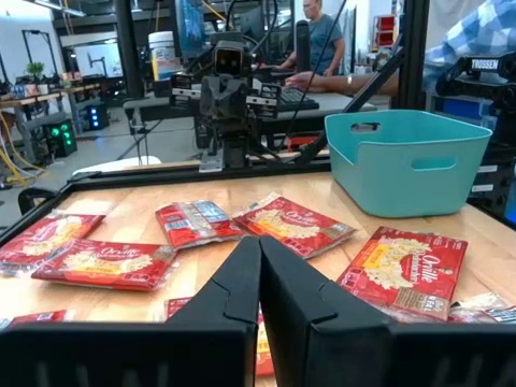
In the left-right direction, the red popcorn bag at (306,231) is displaced from the claw by 96 millimetres right.
Measured from the fingertips, the basket at (404,152) is 421 millimetres away.
Judging by eye, the red popcorn bag at (306,231) is 473 millimetres from the camera.
